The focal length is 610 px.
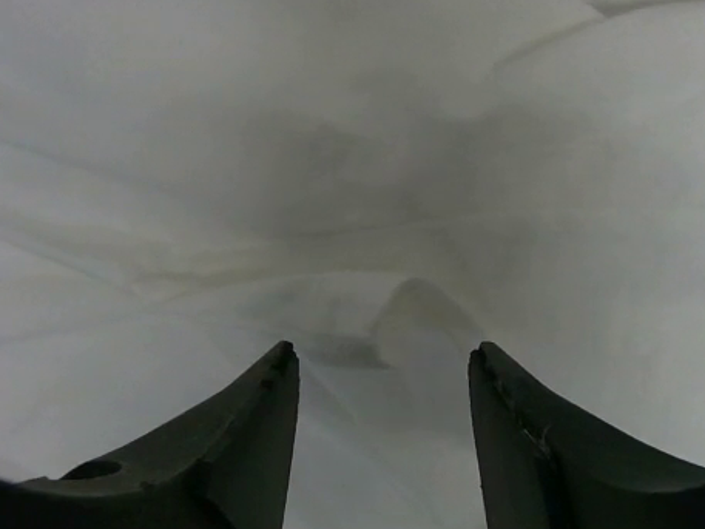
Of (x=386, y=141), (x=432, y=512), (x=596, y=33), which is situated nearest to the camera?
(x=596, y=33)

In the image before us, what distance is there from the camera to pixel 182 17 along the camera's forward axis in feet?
0.539

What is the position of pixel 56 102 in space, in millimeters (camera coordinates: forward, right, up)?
(184, -88, 48)

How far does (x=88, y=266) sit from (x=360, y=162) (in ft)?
0.328

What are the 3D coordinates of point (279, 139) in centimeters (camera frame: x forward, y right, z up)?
(17.1, -2.0, 3.5)

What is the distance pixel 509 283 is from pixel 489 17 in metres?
0.071

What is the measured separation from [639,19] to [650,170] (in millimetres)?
37

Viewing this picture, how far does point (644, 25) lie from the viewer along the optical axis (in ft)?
0.450

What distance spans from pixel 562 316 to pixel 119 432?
16.6cm

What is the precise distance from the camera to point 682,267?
156 mm

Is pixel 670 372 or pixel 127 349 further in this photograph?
pixel 127 349

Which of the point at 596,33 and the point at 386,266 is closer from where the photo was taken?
the point at 596,33

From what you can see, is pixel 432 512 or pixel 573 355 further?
pixel 432 512

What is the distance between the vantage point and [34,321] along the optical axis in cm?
22.0

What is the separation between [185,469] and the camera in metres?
0.075

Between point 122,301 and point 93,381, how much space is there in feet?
0.130

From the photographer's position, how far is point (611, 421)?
0.179m

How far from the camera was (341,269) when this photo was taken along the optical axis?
181 mm

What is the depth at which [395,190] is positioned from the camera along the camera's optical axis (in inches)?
6.59

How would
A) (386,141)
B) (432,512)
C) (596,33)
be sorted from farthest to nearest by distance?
(432,512) → (386,141) → (596,33)

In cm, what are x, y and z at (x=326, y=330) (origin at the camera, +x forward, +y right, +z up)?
(19.1, -0.8, -2.1)

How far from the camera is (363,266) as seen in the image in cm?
17.9

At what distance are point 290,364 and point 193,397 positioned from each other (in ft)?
0.302
